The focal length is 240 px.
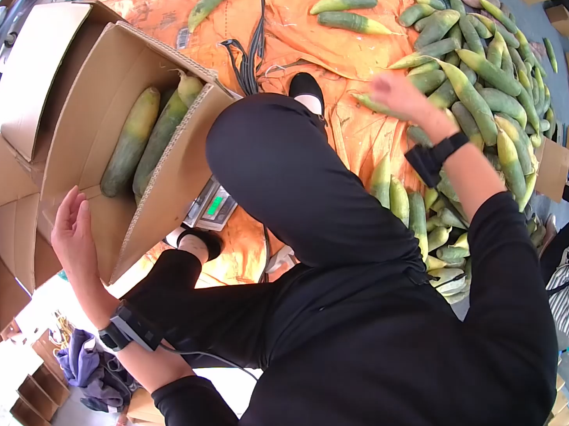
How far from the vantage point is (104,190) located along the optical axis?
1.310ft

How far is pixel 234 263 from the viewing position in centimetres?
71.7

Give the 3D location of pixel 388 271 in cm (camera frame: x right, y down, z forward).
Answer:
(14.8, 8.3, 31.4)

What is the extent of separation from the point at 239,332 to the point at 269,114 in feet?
1.07

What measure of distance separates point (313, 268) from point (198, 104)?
0.885ft

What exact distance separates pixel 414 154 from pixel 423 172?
0.101 ft

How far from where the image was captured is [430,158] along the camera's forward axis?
11.92 inches

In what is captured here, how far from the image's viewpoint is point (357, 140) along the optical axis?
625mm

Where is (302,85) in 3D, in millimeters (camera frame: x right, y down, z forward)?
(45, -328, 554)

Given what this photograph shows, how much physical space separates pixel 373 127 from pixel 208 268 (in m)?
0.67

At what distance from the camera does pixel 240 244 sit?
694 mm

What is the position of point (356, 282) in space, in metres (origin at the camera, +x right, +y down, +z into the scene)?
(0.096, 0.092, 0.303)

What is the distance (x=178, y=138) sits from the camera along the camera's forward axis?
0.23 meters

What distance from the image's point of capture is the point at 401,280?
1.021 ft

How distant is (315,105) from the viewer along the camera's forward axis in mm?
558

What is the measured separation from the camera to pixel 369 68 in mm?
570
